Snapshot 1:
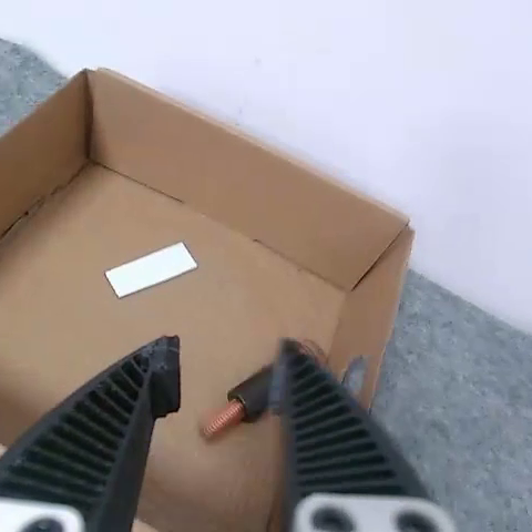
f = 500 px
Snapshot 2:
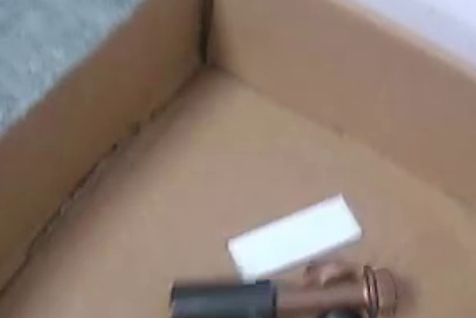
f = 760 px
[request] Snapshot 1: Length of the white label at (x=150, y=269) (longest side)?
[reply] approx. 5.0 cm
